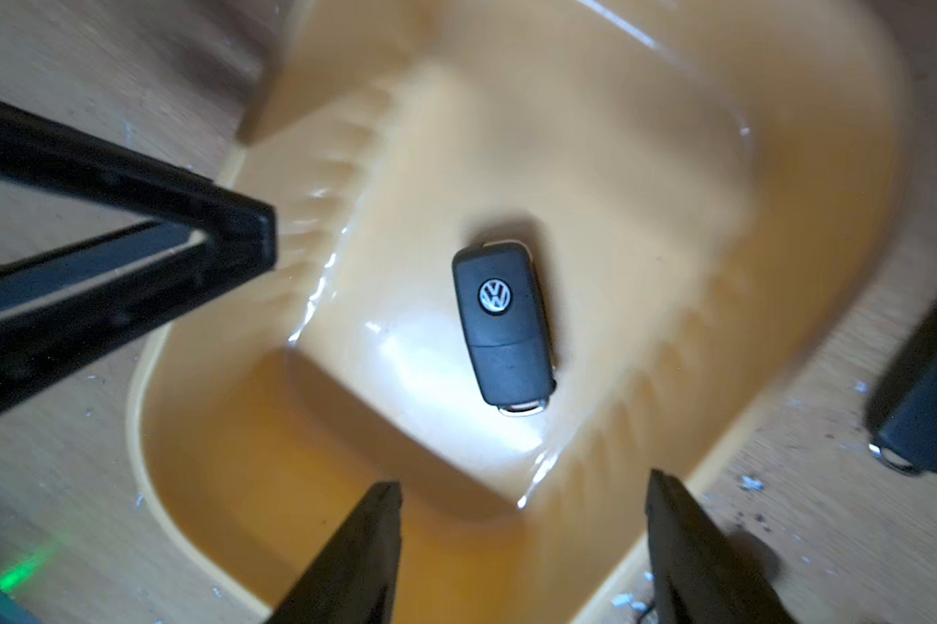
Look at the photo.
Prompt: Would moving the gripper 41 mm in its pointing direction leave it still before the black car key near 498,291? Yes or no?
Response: Yes

